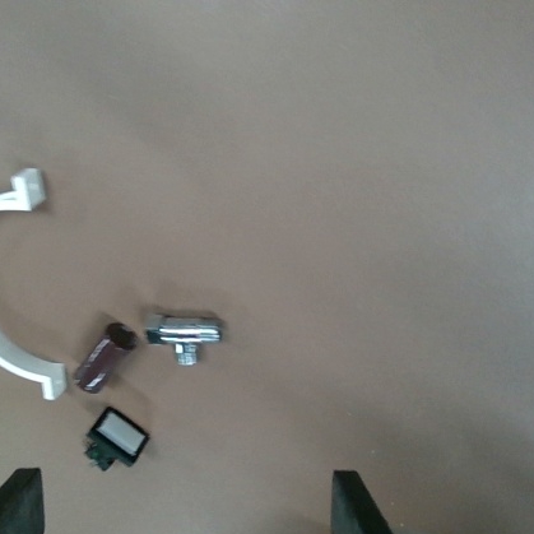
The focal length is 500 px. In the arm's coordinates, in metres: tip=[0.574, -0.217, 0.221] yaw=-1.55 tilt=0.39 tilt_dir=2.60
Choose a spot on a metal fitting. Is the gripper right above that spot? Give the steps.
Metal fitting: pixel (184, 331)
Going straight down, the gripper lands at: (268, 274)
Gap right in the picture ≈ -0.062 m
Gap up in the picture ≈ -0.044 m
Picture right, in the arm's axes = (cos(yaw), sin(yaw)) = (cos(-1.55), sin(-1.55)) = (0.021, -1.000)
Picture up, in the arm's axes = (-sin(yaw), cos(yaw)) = (1.000, 0.021)
Move = gap right * picture right + gap up * picture up = -0.062 * (0.021, -1.000) + (-0.044) * (1.000, 0.021) = (-0.045, 0.061) m
Goal = tip + move = (0.574, -0.217) + (-0.045, 0.061) = (0.529, -0.156) m
Length of the move = sqrt((-0.045)^2 + 0.061^2) = 0.076 m
Lined up (within 0.02 m)? 0.076 >= 0.02, so no
